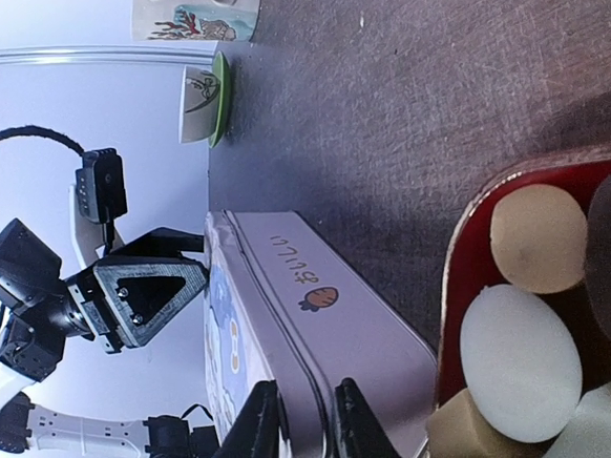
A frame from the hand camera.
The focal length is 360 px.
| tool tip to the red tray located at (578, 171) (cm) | 8.8 |
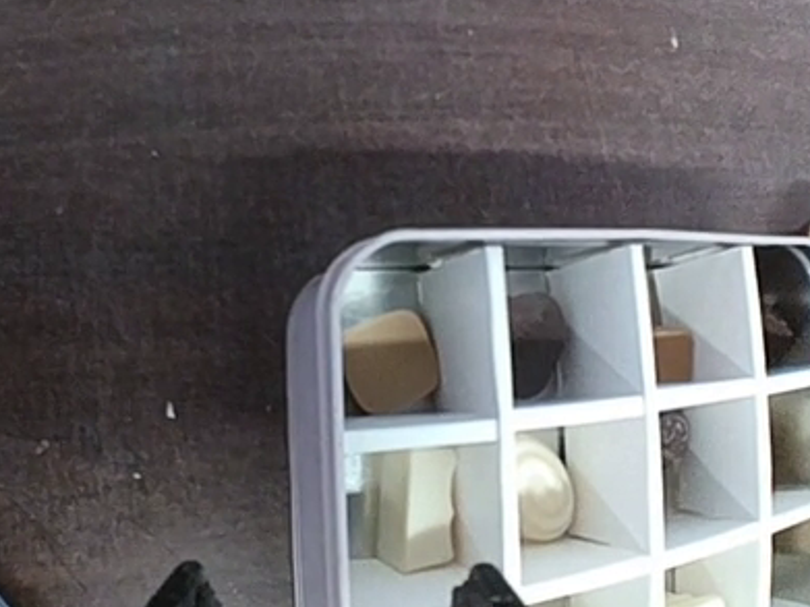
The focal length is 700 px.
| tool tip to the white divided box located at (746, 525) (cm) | 15.3 |
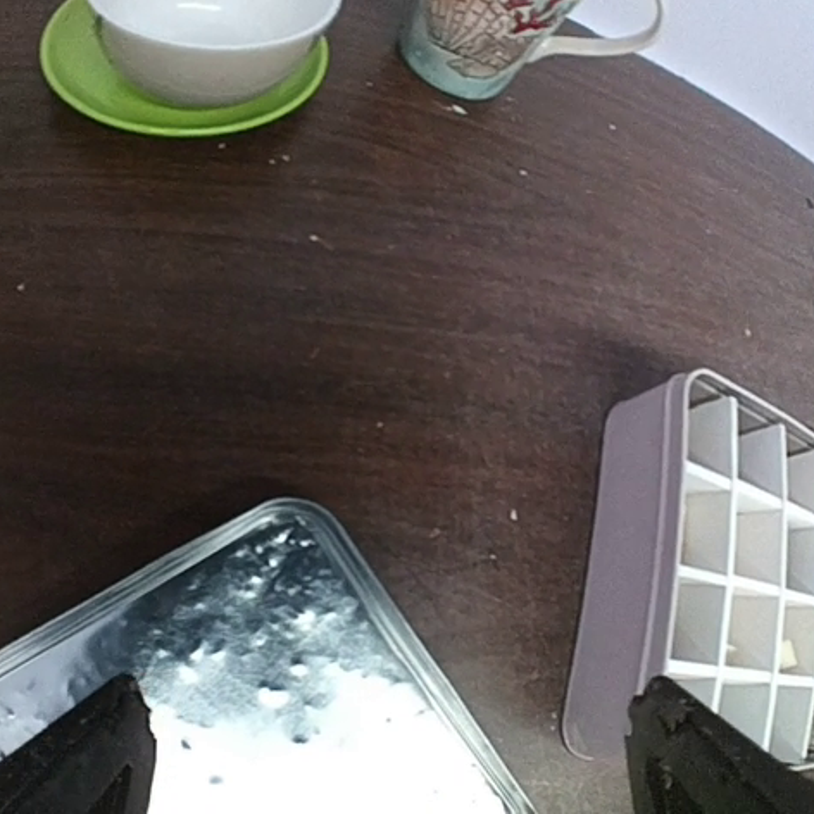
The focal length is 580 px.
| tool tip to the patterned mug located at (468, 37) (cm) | 32.1 |
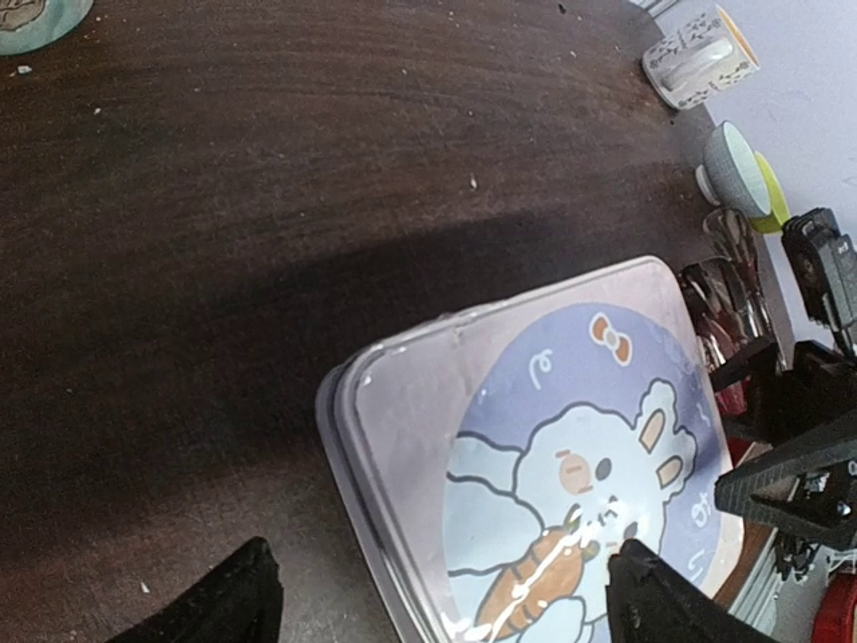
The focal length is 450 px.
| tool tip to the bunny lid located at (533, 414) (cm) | 6.8 |
